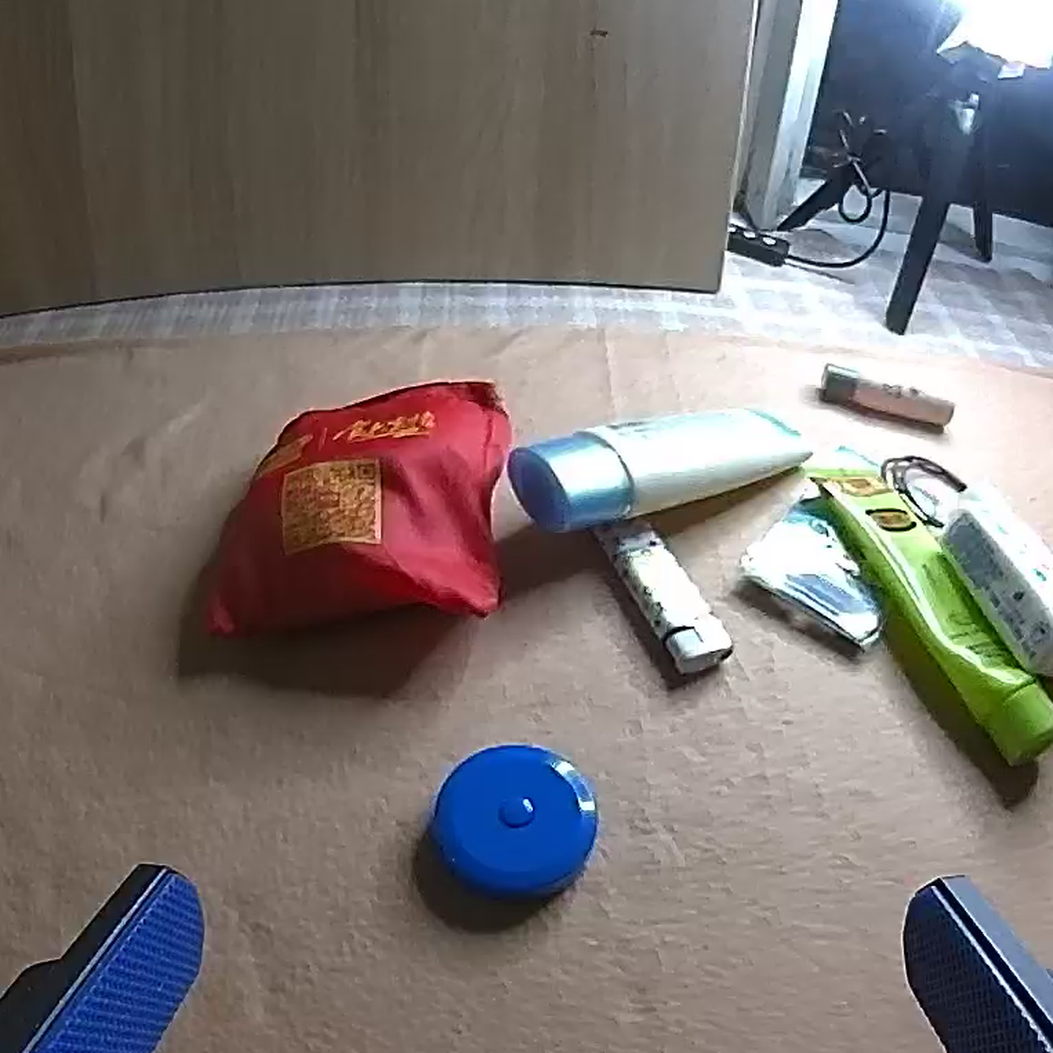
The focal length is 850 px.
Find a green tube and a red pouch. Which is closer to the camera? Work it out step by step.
Green tube: pixel (943, 616), depth ≈ 31.1 cm
Red pouch: pixel (365, 525), depth ≈ 28.2 cm
Compare the depths: 28.2 < 31.1
Answer: red pouch
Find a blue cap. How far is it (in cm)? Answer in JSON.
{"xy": [558, 483], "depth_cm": 30.4}
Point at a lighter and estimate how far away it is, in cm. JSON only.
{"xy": [664, 603], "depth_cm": 31.3}
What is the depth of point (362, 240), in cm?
44.9
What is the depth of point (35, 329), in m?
0.437
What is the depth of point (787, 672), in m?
0.311
